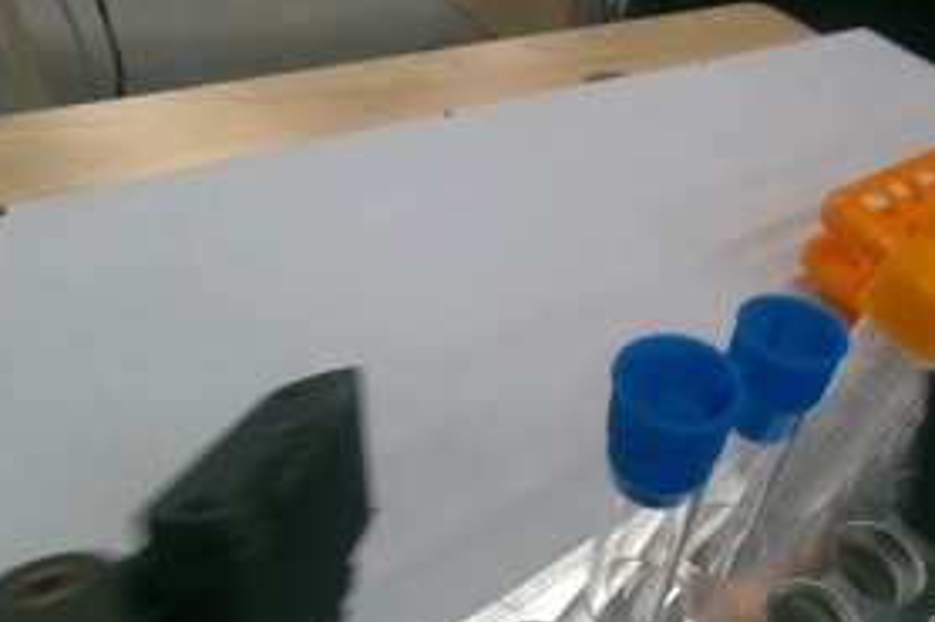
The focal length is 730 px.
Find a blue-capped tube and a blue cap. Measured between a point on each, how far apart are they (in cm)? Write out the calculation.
Blue-capped tube: pixel (677, 391), depth ≈ 7.7 cm
Blue cap: pixel (788, 337), depth ≈ 10.5 cm
Difference across the image ≈ 2.2 cm
Depth difference = 10.5 - 7.7 = 2.8 cm
Straight-line distance = √(difference across the image² + depth difference²) = √(2.2² + 2.8²) = 3.6 cm
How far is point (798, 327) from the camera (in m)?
0.106
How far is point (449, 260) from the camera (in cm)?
29.9
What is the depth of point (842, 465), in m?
0.140
